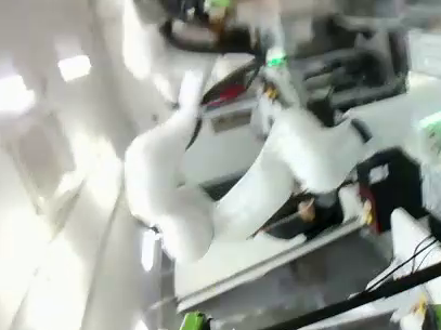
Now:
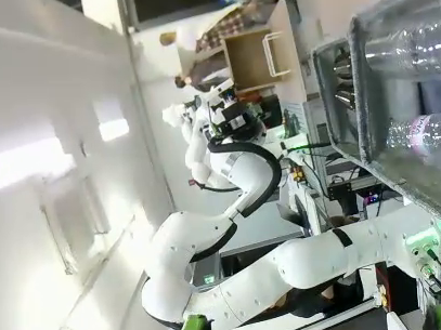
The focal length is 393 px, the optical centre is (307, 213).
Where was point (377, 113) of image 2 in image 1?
out of view
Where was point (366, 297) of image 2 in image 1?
[347, 218]
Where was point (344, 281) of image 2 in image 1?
[323, 202]
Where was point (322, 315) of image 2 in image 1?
[301, 239]
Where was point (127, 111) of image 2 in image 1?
[87, 50]
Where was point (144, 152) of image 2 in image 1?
[106, 88]
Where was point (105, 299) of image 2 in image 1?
[78, 237]
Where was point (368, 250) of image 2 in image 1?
[385, 137]
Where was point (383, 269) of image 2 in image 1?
[366, 184]
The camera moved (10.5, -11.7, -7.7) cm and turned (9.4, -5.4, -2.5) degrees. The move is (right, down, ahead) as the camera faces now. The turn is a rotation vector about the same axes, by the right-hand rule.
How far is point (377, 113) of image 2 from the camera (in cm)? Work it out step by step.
Same point in image 1: out of view, so can't triangulate
Depth by eye ≈ 56.6 cm
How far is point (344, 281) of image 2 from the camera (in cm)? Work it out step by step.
Same point in image 1: (323, 202)
Lens distortion: small
Corrected for the turn = (323, 202) rotated by (-9.4, 5.4, 2.5) degrees = (360, 269)
Disparity in x = 360 - 344 = 16 px
Pixels from centre = 360 - 307 = 53 px
Depth = (focal length · move right - pixels from centre · move ahead) / disparity = (393 · 10.5 - 53 · (-7.7)) / 16 = (4126.5 - (-408.1)) / 16 = 4534.6 / 16 = 283.4 cm
